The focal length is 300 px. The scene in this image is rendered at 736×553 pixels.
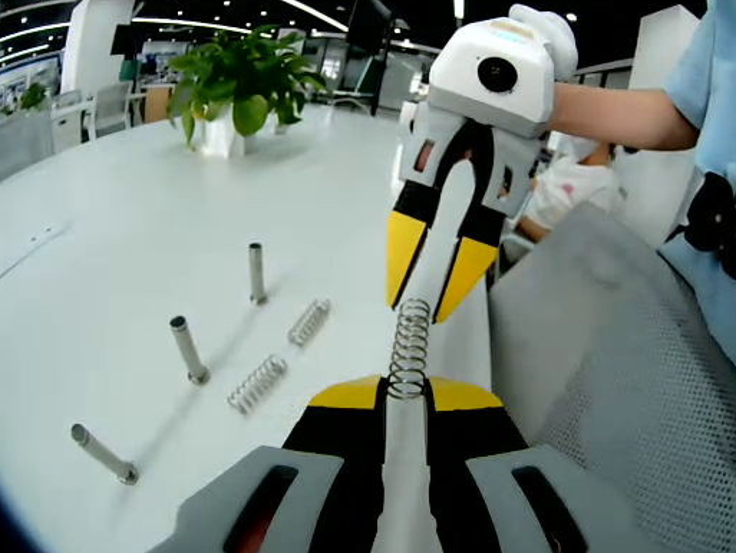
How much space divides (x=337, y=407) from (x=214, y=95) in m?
0.60

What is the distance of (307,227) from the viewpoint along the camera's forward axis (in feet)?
1.31

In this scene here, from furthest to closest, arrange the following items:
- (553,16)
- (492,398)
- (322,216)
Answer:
1. (322,216)
2. (553,16)
3. (492,398)

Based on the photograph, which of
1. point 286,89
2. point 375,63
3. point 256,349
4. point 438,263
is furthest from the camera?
point 375,63

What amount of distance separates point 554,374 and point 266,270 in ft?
0.96

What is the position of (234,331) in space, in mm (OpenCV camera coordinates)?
(-113, 48, 238)

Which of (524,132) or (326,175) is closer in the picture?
(524,132)

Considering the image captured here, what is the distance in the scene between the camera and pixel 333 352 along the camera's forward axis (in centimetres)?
24.2

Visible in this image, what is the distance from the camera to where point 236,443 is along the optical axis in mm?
162

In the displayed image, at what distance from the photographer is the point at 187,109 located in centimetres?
51.3

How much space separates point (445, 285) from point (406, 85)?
6378 millimetres

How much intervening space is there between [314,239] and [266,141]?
0.54 m

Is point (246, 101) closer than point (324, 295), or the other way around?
point (324, 295)

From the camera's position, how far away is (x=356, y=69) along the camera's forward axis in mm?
4907

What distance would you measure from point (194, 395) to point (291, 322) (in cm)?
11.0

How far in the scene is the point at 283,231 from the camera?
0.38 m

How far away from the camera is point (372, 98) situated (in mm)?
1658

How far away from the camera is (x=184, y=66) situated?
1.566ft

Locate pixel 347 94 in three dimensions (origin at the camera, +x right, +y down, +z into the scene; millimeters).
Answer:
(-139, -1056, 1542)

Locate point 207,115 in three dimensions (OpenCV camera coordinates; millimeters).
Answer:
(-356, -330, 518)

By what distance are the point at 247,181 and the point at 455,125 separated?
0.43 metres

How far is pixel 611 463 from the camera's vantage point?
0.12 m

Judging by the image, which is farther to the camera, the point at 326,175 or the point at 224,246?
the point at 326,175
